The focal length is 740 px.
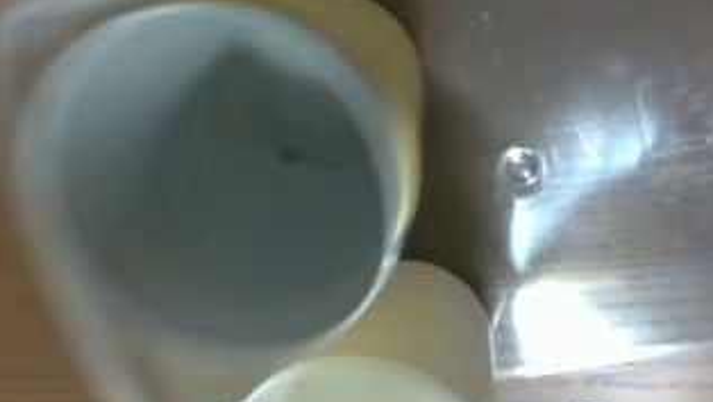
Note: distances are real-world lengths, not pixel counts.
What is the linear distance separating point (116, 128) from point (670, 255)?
187 mm

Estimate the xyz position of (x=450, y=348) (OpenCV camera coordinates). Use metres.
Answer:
(0.027, 0.041, 0.207)

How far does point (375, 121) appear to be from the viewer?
15.3 cm

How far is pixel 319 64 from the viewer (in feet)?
0.485

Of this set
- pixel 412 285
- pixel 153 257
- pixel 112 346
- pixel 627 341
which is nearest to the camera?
pixel 153 257

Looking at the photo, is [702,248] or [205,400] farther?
[205,400]

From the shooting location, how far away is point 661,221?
0.813 feet

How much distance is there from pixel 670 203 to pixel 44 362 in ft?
0.861

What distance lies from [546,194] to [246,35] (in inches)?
5.40

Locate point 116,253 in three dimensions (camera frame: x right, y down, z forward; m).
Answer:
(-0.054, 0.012, 0.171)

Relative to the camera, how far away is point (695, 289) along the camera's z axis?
25.4cm

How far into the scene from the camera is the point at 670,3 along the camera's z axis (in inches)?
8.77

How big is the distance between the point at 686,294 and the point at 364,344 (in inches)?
5.25

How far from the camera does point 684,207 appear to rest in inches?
9.62

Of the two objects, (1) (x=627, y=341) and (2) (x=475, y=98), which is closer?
(2) (x=475, y=98)

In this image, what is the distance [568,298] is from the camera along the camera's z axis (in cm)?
26.5

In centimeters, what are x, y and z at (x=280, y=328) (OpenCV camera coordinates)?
(-1.7, 2.9, 16.8)

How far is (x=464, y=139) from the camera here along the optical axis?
0.252 meters

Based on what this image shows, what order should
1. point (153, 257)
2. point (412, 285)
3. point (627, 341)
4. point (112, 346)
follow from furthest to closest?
point (112, 346), point (627, 341), point (412, 285), point (153, 257)

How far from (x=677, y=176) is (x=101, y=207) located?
0.180 m

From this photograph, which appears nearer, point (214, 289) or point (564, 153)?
point (214, 289)

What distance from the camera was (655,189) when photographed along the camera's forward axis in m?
0.244

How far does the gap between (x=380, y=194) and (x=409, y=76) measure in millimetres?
72
